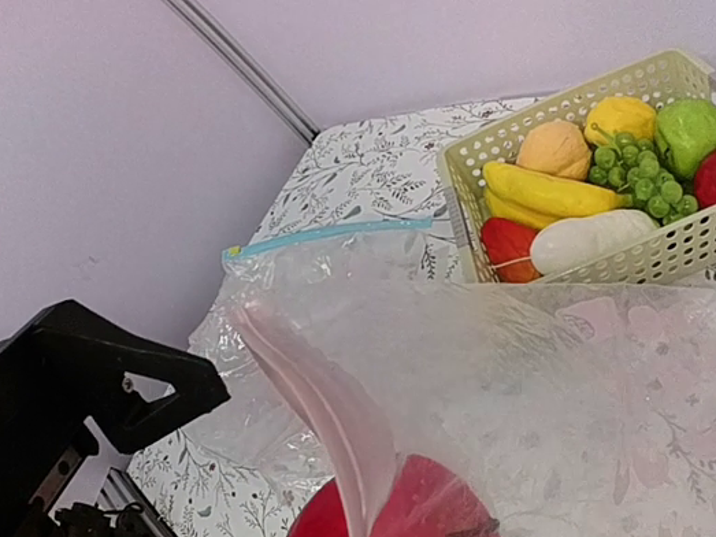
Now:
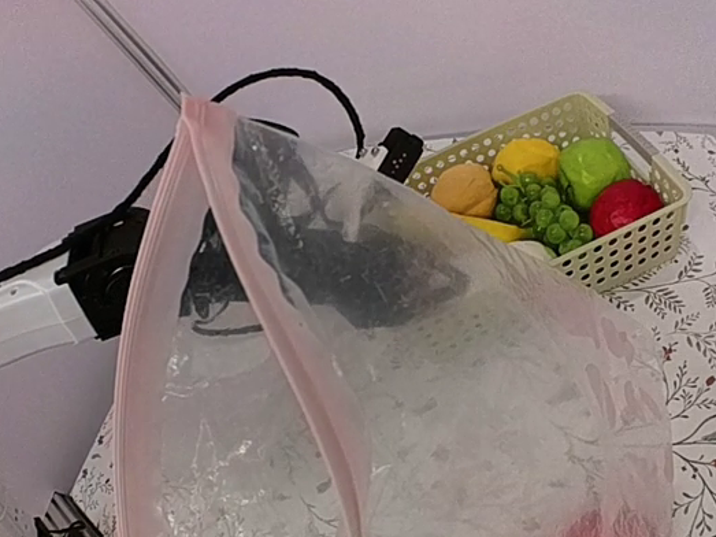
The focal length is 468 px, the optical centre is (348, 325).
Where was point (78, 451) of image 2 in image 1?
hidden
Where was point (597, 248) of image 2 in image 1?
[703, 220]
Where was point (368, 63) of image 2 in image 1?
[442, 17]
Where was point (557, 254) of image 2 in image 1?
[661, 224]
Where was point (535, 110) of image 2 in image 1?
[629, 66]
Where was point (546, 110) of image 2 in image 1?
[640, 67]
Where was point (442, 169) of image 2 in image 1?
[530, 126]
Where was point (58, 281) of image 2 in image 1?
moved
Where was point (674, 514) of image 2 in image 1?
out of view
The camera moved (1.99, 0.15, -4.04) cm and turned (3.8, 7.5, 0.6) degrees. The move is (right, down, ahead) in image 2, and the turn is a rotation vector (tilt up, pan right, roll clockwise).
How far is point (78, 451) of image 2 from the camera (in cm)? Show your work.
In image 1: hidden, so can't triangulate
Depth by eye ≈ 71.4 cm
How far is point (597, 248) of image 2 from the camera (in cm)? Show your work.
In image 1: (703, 220)
Lens distortion: too large to triangulate
Depth by eye ≈ 33.8 cm
